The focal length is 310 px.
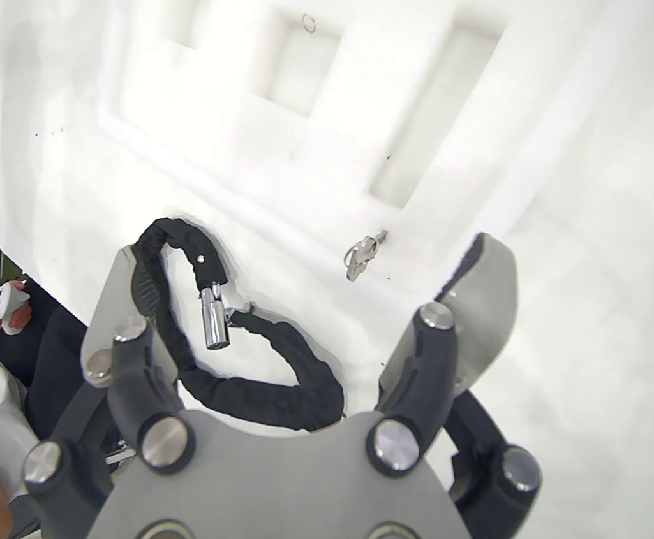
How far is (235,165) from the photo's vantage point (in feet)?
0.651

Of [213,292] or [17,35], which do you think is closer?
[213,292]

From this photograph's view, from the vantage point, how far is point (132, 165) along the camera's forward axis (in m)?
0.273

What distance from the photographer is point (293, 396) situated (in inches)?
10.65

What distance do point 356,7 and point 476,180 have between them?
0.359 feet

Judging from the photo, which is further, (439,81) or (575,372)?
(575,372)

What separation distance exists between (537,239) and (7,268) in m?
1.097

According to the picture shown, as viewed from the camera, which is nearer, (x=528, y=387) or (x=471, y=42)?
(x=471, y=42)

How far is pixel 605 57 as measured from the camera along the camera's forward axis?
11.7 cm

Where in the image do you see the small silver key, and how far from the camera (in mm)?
(360, 250), 148 mm

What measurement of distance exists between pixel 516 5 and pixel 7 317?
0.821 meters

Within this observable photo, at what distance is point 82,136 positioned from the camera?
0.943 feet

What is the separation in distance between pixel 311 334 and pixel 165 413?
0.640 feet

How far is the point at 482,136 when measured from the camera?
0.474 feet

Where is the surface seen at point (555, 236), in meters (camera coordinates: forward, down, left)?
(0.174, -0.018, -0.125)

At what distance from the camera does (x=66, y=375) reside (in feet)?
1.728

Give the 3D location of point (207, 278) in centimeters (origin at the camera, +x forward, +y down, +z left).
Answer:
(25.0, 0.9, 10.2)

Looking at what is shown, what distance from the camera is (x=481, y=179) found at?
151mm

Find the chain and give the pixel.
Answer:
(252, 399)
